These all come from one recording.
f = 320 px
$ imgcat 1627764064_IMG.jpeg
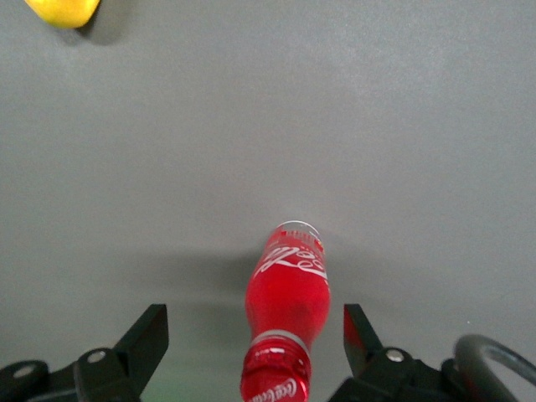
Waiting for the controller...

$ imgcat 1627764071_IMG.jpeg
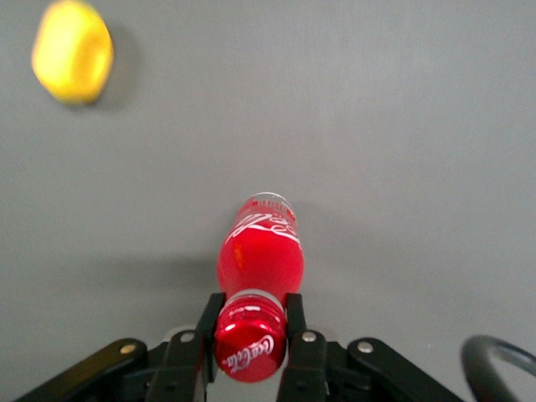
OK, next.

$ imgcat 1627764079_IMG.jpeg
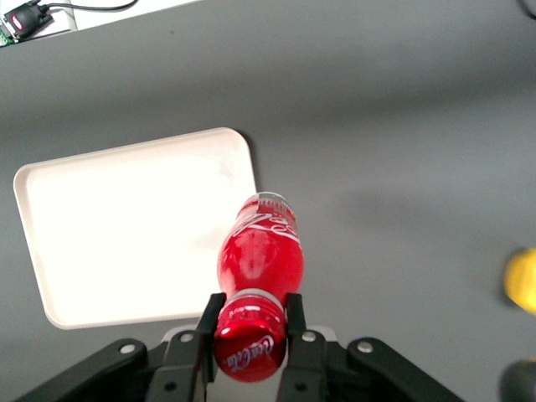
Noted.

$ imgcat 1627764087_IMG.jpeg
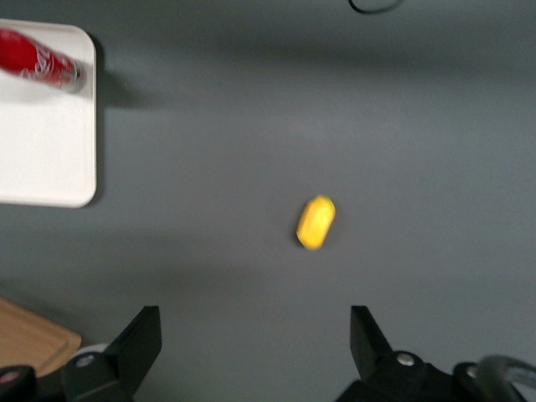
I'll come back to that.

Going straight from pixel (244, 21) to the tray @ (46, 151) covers 0.366 metres.
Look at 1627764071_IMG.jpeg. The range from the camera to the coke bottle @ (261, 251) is 0.159 metres.
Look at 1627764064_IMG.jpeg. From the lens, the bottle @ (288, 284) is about 0.160 metres away.
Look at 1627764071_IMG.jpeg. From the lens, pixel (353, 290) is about 0.350 metres away.
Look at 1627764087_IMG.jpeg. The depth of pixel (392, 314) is 0.568 metres.
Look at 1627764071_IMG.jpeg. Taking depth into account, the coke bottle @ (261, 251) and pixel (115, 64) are 0.262 metres apart.
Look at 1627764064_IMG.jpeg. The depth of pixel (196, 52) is 0.281 metres.
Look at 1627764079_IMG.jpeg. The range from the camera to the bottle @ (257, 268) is 0.152 metres.
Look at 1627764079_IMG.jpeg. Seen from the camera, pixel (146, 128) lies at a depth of 0.464 metres.
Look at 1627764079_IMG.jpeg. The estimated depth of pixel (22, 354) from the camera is 0.535 metres.
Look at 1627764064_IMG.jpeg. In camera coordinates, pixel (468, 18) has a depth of 0.259 metres.
